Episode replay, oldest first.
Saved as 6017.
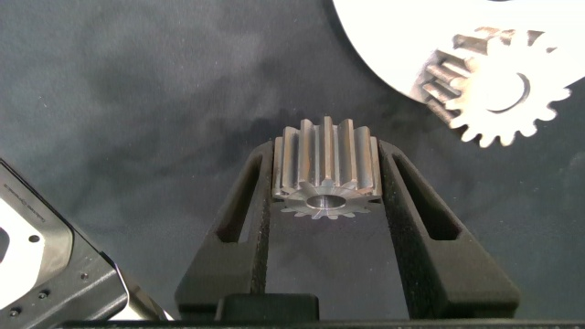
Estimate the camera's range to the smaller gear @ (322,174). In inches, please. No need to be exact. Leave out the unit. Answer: 4
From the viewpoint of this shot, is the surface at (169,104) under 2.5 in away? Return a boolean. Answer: false
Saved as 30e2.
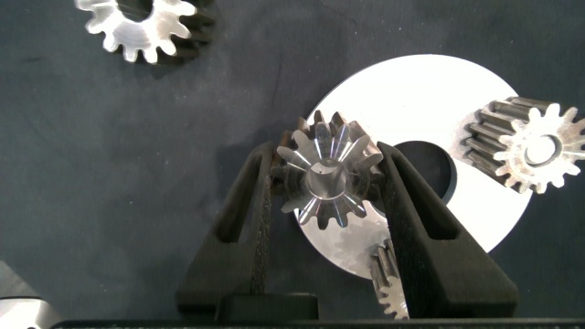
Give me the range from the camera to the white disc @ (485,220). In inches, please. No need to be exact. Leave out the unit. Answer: 7
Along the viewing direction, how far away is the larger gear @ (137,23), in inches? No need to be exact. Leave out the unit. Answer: 5
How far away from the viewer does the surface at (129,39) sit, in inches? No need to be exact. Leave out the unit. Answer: 5
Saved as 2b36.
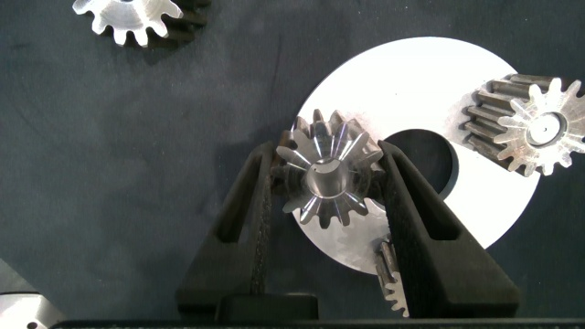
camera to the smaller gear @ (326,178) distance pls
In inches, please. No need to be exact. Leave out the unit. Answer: 4
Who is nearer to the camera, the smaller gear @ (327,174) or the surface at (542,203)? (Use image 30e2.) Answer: smaller gear @ (327,174)
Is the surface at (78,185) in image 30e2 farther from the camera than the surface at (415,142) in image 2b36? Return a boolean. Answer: true
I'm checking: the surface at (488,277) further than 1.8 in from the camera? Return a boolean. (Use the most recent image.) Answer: true
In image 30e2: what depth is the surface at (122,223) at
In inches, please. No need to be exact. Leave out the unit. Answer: 8
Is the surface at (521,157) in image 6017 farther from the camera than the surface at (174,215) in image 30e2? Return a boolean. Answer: false
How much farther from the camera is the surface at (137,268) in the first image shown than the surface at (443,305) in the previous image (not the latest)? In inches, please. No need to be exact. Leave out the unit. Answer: 6
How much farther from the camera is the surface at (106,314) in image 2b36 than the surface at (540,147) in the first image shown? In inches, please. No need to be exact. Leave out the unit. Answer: 3
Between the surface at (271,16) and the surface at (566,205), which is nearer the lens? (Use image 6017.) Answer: surface at (271,16)
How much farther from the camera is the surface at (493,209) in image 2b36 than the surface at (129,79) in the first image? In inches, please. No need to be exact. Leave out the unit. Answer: 1
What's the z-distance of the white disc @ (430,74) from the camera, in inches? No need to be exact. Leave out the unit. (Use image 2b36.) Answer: 5
